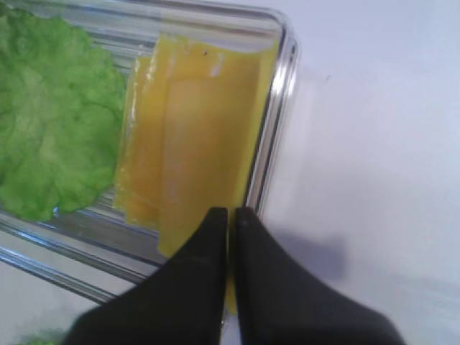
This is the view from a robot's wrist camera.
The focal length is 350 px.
how far ahead of the gripper tips is the cheese near (201, 129) along its axis
Answer:
5.2 centimetres
is it lined up with the cheese near (201, 129) within 1.6 centimetres or not
(Y/N)
Answer:
N
